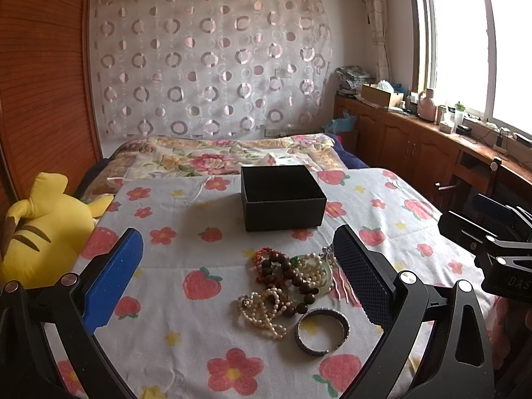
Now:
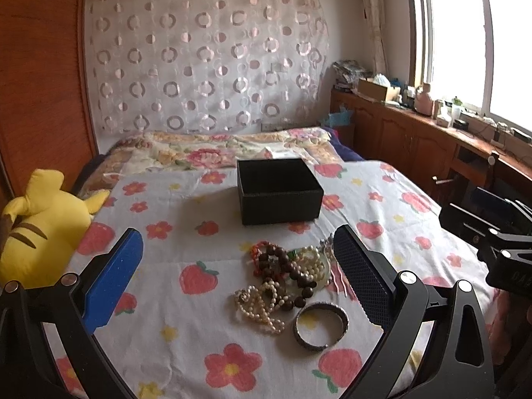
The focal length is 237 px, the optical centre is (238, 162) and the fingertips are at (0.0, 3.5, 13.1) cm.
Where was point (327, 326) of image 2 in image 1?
[328, 332]
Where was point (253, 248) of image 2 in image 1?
[256, 255]
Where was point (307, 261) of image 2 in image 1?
[310, 268]
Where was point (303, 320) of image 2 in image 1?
[305, 326]
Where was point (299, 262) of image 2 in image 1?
[301, 268]
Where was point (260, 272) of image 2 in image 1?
[262, 279]
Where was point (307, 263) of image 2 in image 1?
[309, 270]
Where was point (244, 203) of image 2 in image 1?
[248, 210]
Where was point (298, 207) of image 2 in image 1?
[301, 214]
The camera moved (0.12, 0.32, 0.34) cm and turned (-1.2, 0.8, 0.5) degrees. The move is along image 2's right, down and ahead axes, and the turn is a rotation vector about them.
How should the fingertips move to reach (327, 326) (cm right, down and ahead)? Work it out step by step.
Match in image 1: (328, 332)
Lens distortion: too large to triangulate
Estimated depth ≈ 19.6 cm
Right of the camera ≈ 9.5 cm
Down from the camera ≈ 17.7 cm
From the fingertips = (right, down, depth) − fingertips = (9.5, 17.7, 19.6) − (0.0, 3.5, 13.1) = (9.5, 14.2, 6.5) cm
If I closed now, would that point be between the fingertips? no
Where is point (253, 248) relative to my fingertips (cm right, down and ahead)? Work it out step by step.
Match in image 1: (256, 255)
Lens distortion: small
With the camera's turn undone = (256, 255) rotated by (1.2, -0.8, -0.5) degrees = (253, 249)
Parallax in y = 249 − 248 = 1 px, too small to triangulate
Estimated depth ≈ 30.5 cm
Right of the camera ≈ 2.0 cm
Down from the camera ≈ 11.7 cm
From the fingertips = (right, down, depth) − fingertips = (2.0, 11.7, 30.5) − (0.0, 3.5, 13.1) = (2.0, 8.2, 17.4) cm
If I closed now, would that point be between the fingertips? no
